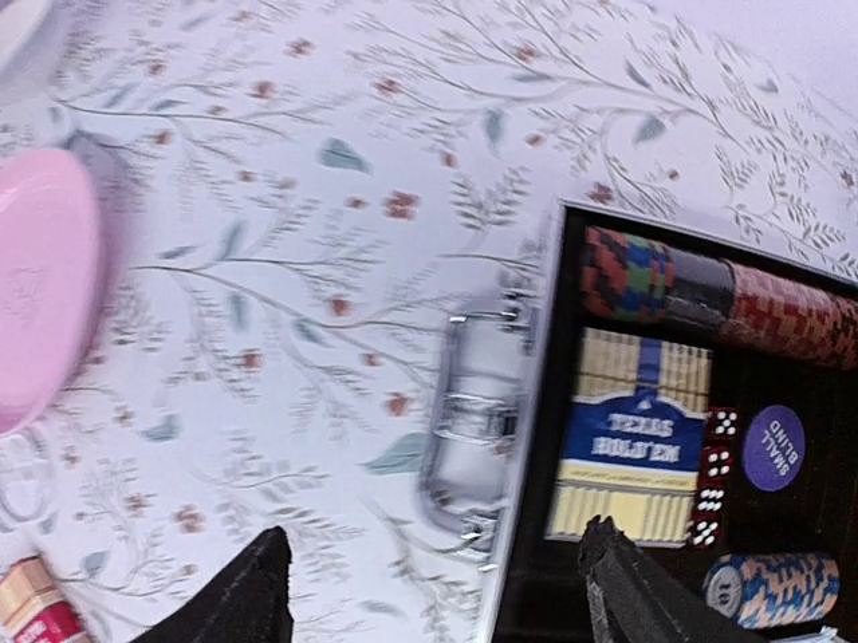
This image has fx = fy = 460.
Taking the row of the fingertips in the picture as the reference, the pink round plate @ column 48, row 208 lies above it.
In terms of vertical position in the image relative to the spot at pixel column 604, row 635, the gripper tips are further up.
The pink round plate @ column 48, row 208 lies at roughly 231mm from the camera.
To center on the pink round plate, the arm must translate left.
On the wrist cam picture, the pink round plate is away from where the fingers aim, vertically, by 58mm up.
